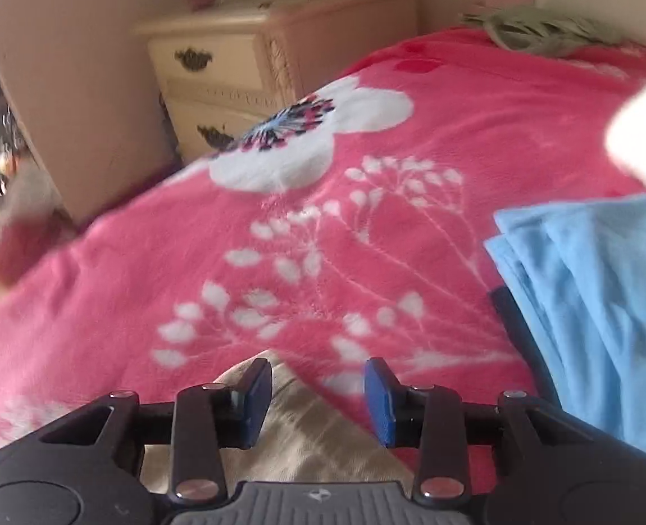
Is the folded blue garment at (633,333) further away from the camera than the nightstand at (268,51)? no
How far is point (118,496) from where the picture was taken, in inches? I'd estimate 1.9 in.
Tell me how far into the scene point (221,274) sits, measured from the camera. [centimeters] Maybe 22.7 cm.
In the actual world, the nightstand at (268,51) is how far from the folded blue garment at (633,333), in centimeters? Looks like 60.9 cm.
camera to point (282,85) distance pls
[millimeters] About 615 mm.
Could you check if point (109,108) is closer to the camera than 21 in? no
